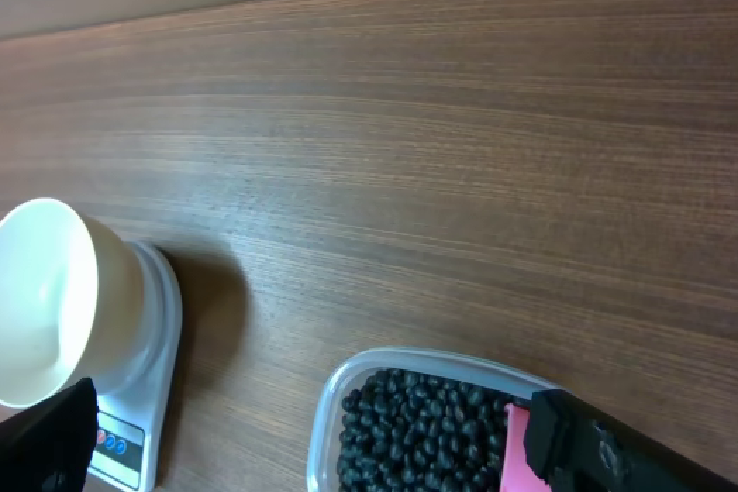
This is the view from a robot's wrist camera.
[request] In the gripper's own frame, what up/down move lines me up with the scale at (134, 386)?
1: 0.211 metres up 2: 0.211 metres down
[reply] 2
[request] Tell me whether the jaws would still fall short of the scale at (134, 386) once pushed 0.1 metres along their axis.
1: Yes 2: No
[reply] 1
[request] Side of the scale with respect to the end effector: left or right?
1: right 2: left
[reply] 2
